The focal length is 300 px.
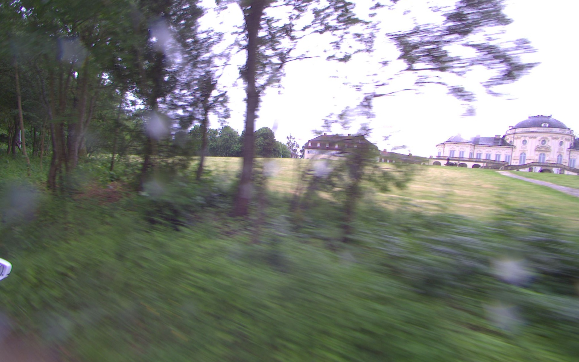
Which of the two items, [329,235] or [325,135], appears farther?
[325,135]

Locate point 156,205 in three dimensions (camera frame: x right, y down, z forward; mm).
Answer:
(-1987, 237, 4406)

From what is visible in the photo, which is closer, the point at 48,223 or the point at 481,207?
the point at 48,223

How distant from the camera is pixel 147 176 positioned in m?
8.15

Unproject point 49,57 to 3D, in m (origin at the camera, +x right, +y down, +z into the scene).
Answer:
(-3.32, -1.74, 4.10)

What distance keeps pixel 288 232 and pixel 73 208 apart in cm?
434

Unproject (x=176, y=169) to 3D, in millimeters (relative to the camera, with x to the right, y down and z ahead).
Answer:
(-3172, -516, 8269)

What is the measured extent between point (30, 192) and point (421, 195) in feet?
43.3

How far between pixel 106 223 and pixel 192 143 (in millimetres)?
3615

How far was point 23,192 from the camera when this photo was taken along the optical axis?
7.52 m

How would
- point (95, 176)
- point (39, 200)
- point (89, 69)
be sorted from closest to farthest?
point (89, 69)
point (39, 200)
point (95, 176)

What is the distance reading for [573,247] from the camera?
3.58 meters

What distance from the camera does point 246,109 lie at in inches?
223

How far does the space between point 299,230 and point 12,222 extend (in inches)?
234

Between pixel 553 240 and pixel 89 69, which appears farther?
pixel 89 69

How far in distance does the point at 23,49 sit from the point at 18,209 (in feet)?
14.2

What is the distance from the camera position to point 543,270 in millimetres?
3604

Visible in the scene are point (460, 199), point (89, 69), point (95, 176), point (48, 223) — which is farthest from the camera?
point (460, 199)

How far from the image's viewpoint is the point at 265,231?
5.20 m

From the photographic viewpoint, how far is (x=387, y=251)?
4.36 metres

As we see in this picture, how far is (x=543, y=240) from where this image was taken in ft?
11.9

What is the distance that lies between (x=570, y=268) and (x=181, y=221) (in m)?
5.31

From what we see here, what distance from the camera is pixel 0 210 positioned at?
6.75m
